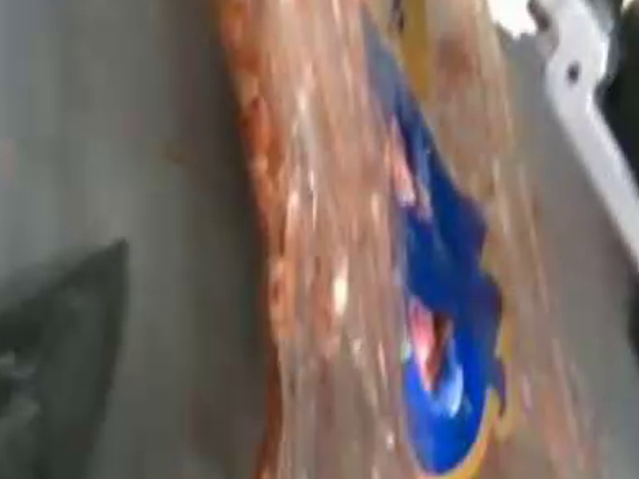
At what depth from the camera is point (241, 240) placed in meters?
0.155

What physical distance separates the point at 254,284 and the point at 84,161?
0.130 feet

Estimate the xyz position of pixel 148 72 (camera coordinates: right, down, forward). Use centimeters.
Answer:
(-3.1, -2.3, 14.7)

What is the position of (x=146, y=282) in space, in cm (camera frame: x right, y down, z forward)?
(-2.8, 0.5, 13.0)

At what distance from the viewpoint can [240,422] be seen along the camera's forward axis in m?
0.139

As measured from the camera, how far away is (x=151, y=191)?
138 mm

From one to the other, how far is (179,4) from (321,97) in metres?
0.050

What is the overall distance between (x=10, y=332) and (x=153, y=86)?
0.183ft

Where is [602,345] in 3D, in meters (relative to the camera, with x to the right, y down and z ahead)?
(0.110, 0.031, 0.311)

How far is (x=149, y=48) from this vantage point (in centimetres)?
15.0

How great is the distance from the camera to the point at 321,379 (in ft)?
0.365

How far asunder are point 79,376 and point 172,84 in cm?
6.0

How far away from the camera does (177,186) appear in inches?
5.67

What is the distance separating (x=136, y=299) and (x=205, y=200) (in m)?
0.026

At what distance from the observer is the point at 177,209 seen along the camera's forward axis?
0.142 metres

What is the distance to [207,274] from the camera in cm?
14.3

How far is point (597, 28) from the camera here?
0.138 metres
